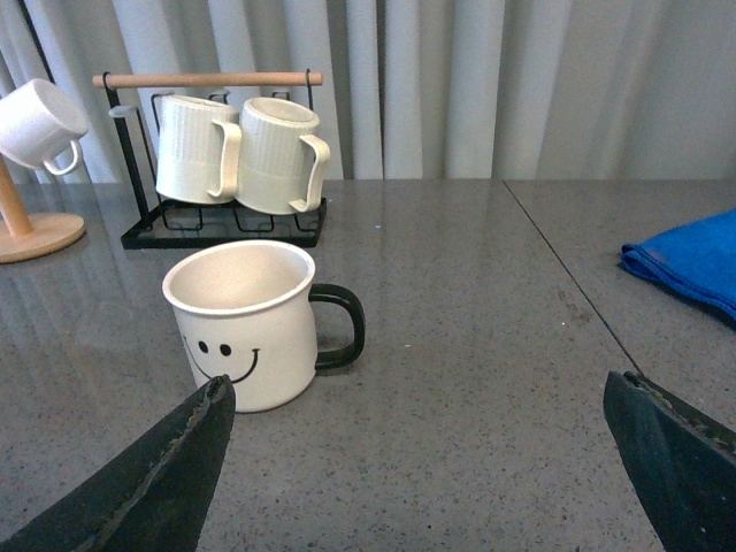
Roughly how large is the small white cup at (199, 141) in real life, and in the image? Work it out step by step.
Real size ≈ 10.3 cm
Edge pixels: (195, 203), (202, 99)
Apparent size = √((202 - 195)² + (203 - 99)²) = 104 px
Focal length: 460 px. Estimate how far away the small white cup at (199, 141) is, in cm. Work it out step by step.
Depth = focal length × real size / apparent size = 460 × 10.3 / 104 = 45.6 cm
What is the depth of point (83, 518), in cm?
6.1
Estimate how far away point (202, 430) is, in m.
0.09
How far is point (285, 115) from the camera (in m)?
0.45
